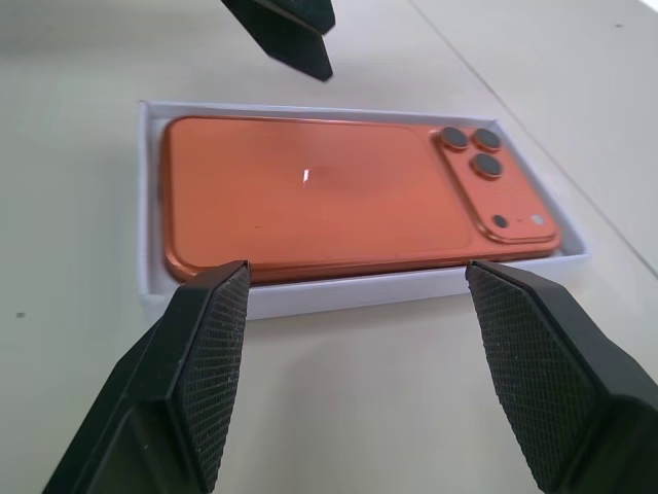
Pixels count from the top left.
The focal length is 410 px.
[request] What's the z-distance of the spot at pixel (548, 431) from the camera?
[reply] 6.6 centimeters
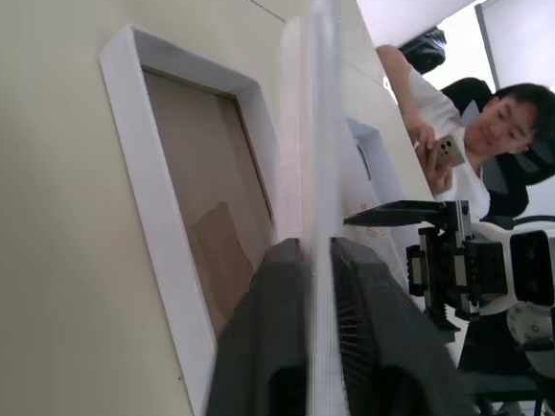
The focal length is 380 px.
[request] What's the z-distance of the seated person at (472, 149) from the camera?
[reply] 110.4 centimeters
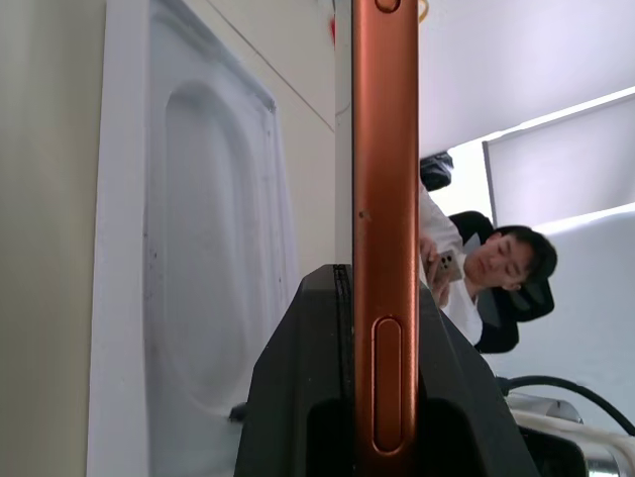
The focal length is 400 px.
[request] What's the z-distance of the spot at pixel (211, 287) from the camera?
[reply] 16.7 centimeters
